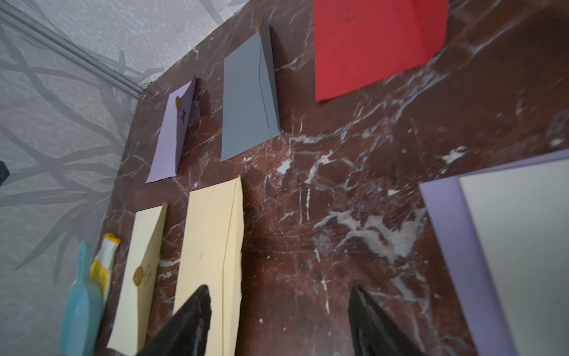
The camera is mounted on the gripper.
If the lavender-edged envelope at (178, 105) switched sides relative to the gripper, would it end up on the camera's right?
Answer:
yes
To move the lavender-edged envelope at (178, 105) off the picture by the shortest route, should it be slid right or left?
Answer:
left
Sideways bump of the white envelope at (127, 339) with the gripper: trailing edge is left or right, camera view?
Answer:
right
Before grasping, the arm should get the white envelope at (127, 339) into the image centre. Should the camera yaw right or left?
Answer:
left
